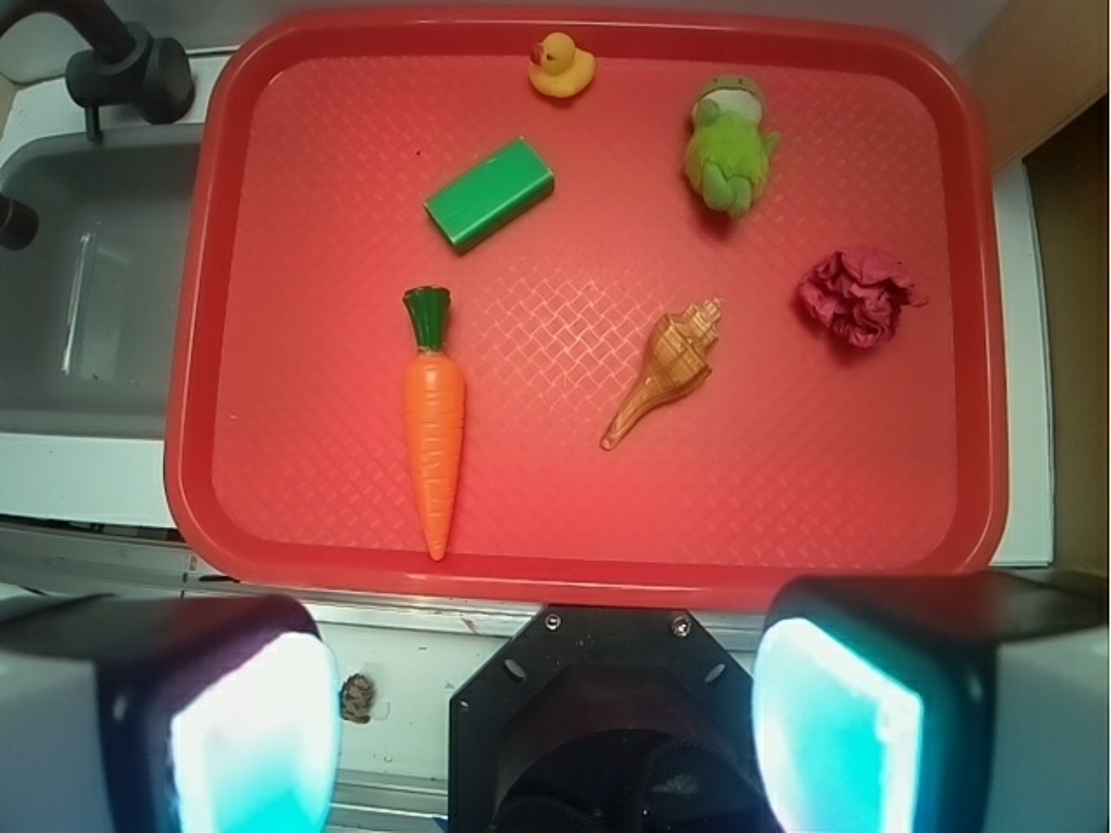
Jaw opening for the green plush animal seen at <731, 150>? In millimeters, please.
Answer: I'd put it at 35 millimeters.
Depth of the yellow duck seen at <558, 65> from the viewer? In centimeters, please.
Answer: 27 centimeters or so.
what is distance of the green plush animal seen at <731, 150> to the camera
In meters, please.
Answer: I'd estimate 0.24 meters.
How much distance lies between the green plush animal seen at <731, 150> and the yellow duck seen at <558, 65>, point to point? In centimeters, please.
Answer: I'd say 10 centimeters.
